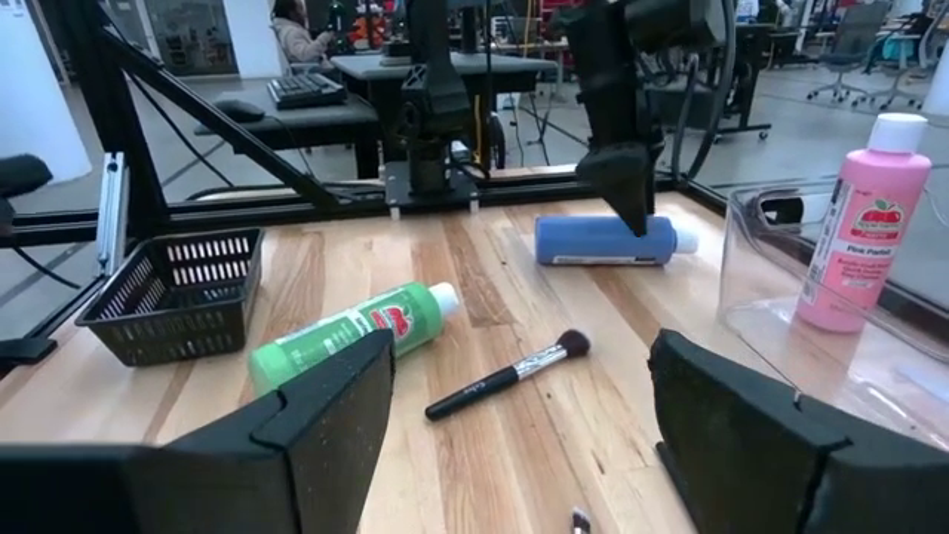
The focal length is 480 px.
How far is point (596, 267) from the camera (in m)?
0.50
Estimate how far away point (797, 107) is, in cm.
525.0
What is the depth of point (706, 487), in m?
0.08
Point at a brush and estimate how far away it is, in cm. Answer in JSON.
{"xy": [571, 346], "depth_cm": 36.8}
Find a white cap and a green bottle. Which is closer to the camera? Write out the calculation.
White cap: at (897, 132), depth ~ 32.4 cm
Green bottle: at (409, 310), depth ~ 36.1 cm
Depths: 32.4 < 36.1
Answer: white cap
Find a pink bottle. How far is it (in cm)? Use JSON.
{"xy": [884, 172], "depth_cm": 32.8}
